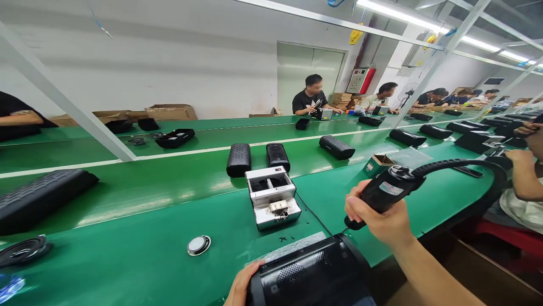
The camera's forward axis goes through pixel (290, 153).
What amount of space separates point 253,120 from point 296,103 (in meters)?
0.681

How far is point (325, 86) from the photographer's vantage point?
424.9 centimetres

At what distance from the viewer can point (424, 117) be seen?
2042 mm

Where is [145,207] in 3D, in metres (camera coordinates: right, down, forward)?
(-0.488, 0.243, 0.448)

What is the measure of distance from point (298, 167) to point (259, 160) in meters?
0.237

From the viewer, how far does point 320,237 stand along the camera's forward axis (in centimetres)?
38.2

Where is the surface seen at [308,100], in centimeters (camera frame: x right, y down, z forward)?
(26.5, -97.0, 186.0)

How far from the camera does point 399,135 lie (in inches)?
43.30

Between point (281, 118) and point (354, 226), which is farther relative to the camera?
point (281, 118)

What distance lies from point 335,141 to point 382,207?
26.08 inches

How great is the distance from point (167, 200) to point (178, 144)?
0.520 meters

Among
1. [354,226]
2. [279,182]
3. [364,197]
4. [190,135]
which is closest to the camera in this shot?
[364,197]

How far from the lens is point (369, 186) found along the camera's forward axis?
0.646 feet

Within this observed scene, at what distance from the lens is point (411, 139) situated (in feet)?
3.320

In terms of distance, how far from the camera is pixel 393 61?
9.504 ft

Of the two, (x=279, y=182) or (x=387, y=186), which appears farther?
(x=279, y=182)

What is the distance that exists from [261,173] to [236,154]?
0.241 meters

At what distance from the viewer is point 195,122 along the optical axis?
141.5cm

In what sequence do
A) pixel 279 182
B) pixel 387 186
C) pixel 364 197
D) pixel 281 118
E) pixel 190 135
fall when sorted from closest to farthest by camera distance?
pixel 387 186 < pixel 364 197 < pixel 279 182 < pixel 190 135 < pixel 281 118

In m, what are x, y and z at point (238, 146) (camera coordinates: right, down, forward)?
(-0.255, -0.041, 0.665)

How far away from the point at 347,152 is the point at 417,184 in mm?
644

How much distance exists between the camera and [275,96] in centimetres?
346.3
